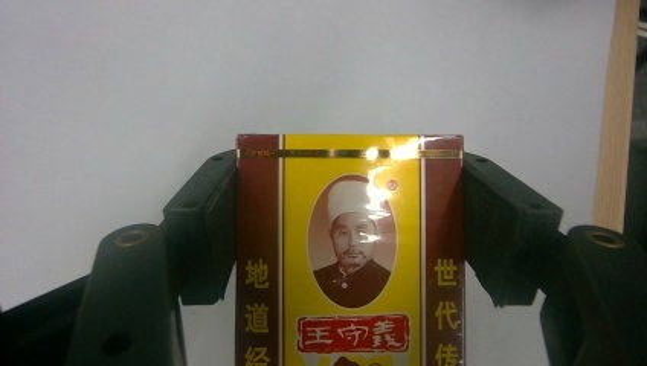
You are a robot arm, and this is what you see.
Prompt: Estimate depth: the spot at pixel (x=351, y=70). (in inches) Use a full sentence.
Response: The spot at pixel (x=351, y=70) has a depth from the camera of 6.5 in.

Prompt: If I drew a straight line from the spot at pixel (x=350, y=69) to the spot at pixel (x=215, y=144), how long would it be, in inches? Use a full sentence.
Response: The actual distance between the spot at pixel (x=350, y=69) and the spot at pixel (x=215, y=144) is close to 3.0 in.

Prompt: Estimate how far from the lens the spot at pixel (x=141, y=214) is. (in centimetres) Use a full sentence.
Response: Looking through the camera, the spot at pixel (x=141, y=214) is about 14.8 cm away.

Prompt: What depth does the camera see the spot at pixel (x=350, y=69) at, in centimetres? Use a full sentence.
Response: From where the picture was taken, the spot at pixel (x=350, y=69) is about 16.7 cm away.

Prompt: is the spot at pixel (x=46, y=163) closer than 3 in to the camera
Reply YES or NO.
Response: NO

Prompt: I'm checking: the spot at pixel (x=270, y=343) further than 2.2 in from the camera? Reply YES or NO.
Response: YES

